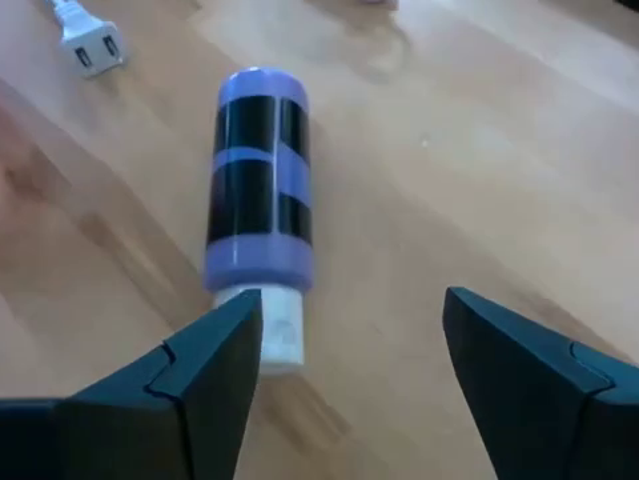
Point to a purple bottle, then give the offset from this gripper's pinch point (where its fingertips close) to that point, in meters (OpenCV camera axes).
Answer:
(257, 200), offset (-0.030, -0.029, 0.019)

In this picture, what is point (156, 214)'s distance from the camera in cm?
16.6

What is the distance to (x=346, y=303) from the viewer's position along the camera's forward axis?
0.482 feet

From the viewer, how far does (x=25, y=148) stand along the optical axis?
18.3 centimetres

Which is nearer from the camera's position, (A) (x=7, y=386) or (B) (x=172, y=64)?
(A) (x=7, y=386)

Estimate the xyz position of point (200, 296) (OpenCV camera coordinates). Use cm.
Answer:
(-4.1, 2.0, 15.1)

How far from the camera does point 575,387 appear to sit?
0.06 m

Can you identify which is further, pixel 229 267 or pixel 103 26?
pixel 103 26

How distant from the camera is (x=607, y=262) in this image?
0.480 ft

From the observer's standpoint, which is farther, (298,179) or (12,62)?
(12,62)

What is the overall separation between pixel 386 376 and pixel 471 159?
0.289ft

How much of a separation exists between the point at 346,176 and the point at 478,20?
0.334 feet

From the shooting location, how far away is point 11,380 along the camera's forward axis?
5.66 inches

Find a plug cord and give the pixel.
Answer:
(85, 50)

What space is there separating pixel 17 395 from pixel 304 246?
0.351 feet

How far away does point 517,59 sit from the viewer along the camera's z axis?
185 mm

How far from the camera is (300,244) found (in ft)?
0.42

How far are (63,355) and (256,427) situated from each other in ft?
0.23

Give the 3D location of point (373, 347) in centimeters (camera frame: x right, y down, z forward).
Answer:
(1.7, 3.5, 14.0)
